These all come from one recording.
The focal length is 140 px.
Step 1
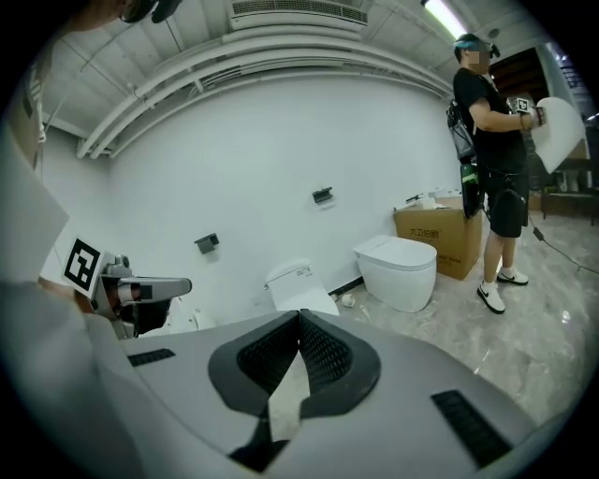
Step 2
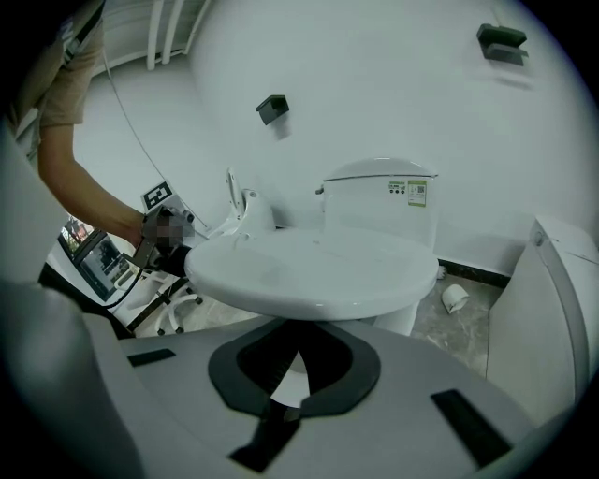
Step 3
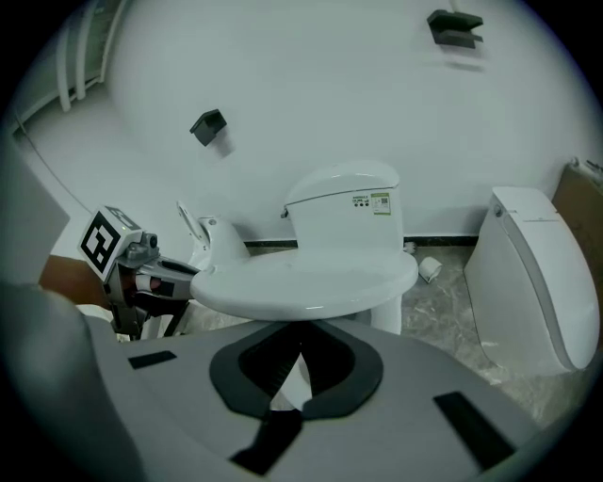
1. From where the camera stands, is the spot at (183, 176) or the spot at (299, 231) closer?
the spot at (299, 231)
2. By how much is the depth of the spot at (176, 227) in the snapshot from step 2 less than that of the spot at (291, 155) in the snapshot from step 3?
0.437m
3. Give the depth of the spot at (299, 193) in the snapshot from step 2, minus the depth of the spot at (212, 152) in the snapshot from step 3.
0.317m
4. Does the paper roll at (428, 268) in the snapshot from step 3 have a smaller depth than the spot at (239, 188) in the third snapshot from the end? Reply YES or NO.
YES
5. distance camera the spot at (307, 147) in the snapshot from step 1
about 1.179m
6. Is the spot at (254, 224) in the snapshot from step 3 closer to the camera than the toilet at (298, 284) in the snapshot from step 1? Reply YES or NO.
NO
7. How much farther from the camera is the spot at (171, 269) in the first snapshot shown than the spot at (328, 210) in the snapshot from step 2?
0.592m
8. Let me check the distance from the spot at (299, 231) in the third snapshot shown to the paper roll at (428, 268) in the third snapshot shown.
about 0.693m
